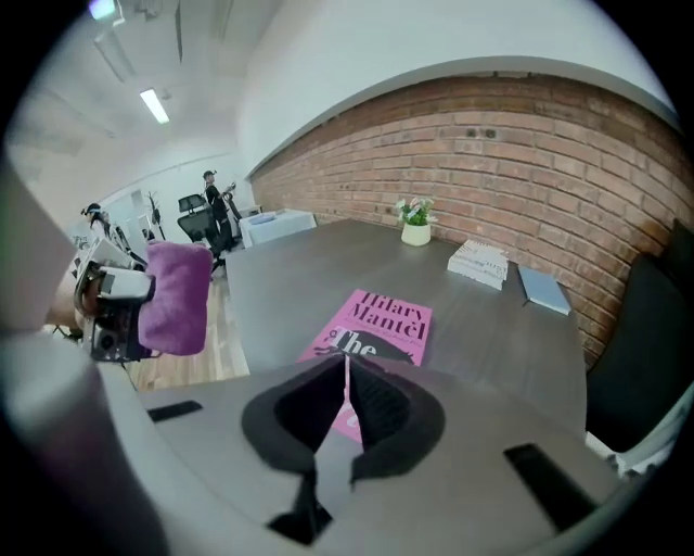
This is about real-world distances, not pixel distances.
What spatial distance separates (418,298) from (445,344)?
133 millimetres

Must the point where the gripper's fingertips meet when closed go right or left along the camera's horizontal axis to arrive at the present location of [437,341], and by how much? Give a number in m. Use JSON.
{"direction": "right", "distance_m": 0.172}

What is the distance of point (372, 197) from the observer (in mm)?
887

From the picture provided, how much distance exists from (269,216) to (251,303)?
120.8cm

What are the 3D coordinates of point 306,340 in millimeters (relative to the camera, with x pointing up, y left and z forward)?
(-123, 73, 288)

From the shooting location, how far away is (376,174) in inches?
31.50

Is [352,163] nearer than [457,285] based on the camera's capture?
No

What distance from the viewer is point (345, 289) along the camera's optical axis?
1.370 ft

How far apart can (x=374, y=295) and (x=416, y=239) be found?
0.399 metres

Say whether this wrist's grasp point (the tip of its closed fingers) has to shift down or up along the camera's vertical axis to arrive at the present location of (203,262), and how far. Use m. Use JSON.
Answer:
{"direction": "up", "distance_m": 0.064}

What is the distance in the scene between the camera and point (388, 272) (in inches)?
18.63

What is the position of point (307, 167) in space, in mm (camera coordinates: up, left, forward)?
(941, 336, 1277)

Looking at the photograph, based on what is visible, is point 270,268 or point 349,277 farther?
point 270,268

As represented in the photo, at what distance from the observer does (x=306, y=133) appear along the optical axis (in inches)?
41.43

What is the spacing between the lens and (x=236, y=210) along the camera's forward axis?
2384mm

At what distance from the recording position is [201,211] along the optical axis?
5.215 ft

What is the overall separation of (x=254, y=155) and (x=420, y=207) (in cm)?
268.0

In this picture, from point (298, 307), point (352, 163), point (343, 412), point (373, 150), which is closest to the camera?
point (343, 412)

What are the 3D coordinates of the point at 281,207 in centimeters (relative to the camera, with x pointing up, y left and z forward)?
(93.5, 90.2, 212.5)

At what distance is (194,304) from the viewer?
0.118 meters

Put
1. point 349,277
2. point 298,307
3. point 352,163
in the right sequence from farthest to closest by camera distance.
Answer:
1. point 352,163
2. point 349,277
3. point 298,307

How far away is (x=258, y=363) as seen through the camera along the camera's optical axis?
246mm

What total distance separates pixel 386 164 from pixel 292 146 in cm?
117.5

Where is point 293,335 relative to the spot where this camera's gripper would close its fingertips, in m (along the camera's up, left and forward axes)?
(-0.065, 0.095, 0.194)

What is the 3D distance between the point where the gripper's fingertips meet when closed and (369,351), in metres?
0.145

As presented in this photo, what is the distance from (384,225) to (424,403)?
0.930 m

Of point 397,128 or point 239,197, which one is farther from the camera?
point 239,197
